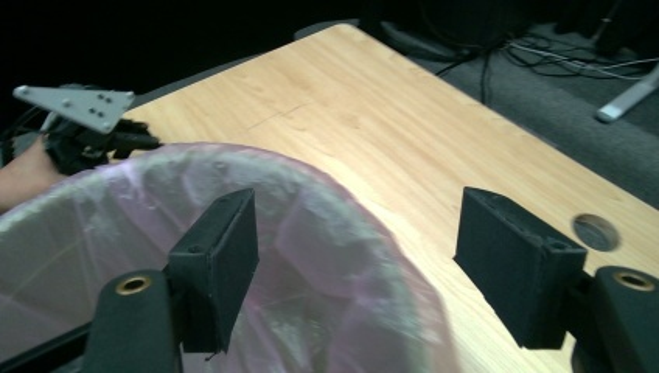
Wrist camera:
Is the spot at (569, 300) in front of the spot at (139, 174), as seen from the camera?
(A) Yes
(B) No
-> A
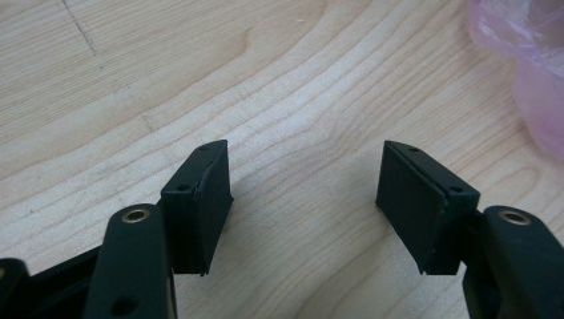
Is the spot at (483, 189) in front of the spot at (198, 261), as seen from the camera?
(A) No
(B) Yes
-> A
